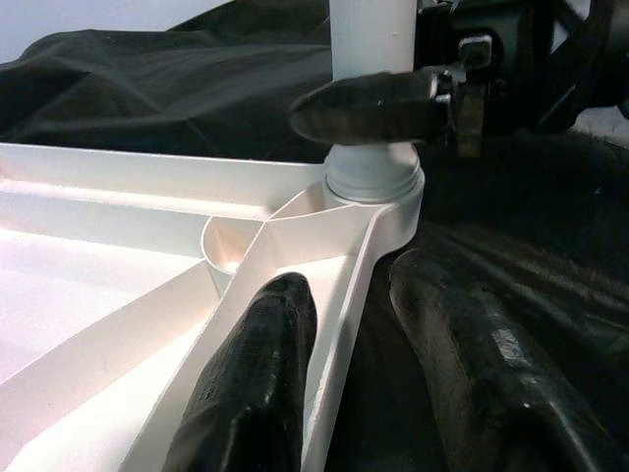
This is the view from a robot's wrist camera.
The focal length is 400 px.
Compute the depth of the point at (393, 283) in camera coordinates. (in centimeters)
10.2 cm.
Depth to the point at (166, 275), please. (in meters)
0.204 m.
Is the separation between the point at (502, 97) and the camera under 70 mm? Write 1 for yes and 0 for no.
0
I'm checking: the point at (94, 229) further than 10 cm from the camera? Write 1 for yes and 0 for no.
1
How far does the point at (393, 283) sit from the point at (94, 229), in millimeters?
197 mm.
